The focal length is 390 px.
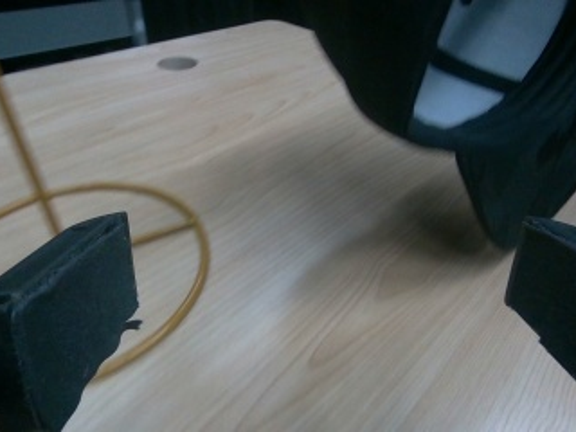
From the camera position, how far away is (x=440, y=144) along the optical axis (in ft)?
0.561

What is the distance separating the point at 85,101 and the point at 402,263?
0.355 meters

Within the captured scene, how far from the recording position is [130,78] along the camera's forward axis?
45.4 centimetres

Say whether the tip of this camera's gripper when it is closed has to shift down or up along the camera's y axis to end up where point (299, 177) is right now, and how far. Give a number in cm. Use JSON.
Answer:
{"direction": "up", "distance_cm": 3.9}

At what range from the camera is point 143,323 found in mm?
204

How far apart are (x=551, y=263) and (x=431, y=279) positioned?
6.46 inches

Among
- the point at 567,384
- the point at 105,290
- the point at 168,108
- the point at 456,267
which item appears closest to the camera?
the point at 105,290

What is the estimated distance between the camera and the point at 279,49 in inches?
22.05

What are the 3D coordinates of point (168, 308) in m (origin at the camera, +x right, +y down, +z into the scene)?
(-0.065, 0.051, 0.212)

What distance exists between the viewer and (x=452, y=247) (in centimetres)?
26.2

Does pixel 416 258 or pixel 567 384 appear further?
pixel 416 258

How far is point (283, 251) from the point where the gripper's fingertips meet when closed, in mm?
139

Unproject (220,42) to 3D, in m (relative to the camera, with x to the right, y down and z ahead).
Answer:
(-0.099, -0.255, 0.570)

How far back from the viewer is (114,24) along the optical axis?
5.393 ft

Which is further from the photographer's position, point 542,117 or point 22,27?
point 22,27

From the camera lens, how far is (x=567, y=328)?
0.254 ft

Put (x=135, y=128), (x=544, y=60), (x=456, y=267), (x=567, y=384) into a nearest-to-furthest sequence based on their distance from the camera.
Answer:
(x=567, y=384) < (x=544, y=60) < (x=456, y=267) < (x=135, y=128)

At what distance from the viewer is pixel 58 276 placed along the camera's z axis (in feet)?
0.210

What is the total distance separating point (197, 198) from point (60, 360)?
0.228 m

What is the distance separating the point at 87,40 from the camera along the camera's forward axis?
1.606m

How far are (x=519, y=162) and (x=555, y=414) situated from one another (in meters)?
0.120

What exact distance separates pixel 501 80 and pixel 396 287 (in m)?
0.129

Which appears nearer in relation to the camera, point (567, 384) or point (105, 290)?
point (105, 290)

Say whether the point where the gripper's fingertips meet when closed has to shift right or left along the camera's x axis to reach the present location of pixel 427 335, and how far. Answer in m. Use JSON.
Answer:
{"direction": "right", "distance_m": 0.066}

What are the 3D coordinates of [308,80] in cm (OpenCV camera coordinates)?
(2.5, -16.5, 47.5)

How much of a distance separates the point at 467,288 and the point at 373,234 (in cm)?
6.7

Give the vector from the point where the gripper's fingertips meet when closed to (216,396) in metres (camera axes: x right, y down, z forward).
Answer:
(-0.041, 0.075, 0.064)
